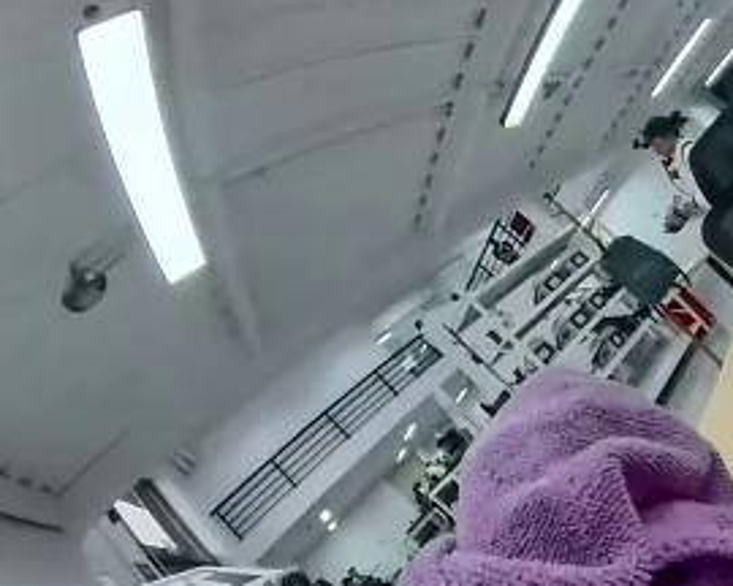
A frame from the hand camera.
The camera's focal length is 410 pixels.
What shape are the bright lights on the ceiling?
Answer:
They are long, narrow rectangles.
What distance separates pixel [180, 443] from the cloth at [593, 533]?
Answer:
402 centimeters
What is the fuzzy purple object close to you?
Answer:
A cloth or towel
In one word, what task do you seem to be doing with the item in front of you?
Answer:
Unclear
ok so pixel [457, 20] and the cloth at [593, 533], which one is further away from the camera in this shot
Answer:
pixel [457, 20]
